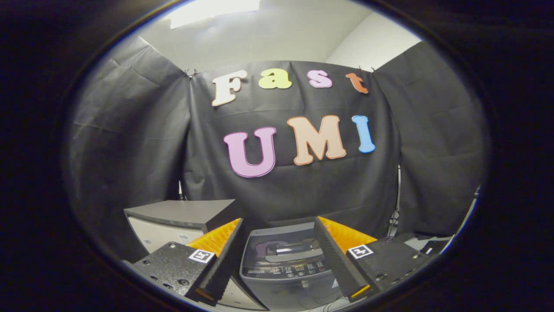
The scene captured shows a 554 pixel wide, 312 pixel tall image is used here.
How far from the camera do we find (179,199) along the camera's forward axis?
2.134 ft

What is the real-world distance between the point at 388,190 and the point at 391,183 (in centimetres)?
6.6

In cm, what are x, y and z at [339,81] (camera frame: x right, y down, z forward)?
(45.3, -68.7, 82.6)

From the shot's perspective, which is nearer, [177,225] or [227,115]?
[177,225]

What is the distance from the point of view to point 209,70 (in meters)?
0.78

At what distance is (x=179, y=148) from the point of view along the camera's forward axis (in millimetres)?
671

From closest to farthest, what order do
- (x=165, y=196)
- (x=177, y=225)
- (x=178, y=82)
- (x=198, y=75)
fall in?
(x=177, y=225) < (x=165, y=196) < (x=178, y=82) < (x=198, y=75)

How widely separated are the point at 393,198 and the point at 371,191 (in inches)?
11.19

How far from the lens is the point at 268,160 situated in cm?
76.2

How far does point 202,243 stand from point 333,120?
0.89m

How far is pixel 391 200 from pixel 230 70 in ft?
5.39

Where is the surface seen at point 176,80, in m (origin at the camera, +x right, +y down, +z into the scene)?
(-0.733, -0.667, 0.633)

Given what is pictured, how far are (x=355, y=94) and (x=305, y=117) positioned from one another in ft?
1.63

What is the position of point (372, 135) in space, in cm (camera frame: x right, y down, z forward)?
(64.5, -20.6, 81.0)

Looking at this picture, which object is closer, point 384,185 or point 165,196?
point 165,196

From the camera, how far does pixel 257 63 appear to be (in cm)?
80.5

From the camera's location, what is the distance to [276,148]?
0.77m

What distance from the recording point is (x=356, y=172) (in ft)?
2.59

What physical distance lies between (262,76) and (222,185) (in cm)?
84.5

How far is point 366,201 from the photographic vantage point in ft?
2.55

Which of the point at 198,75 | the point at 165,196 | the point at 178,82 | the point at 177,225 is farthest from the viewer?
the point at 198,75

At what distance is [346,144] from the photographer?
0.79 m
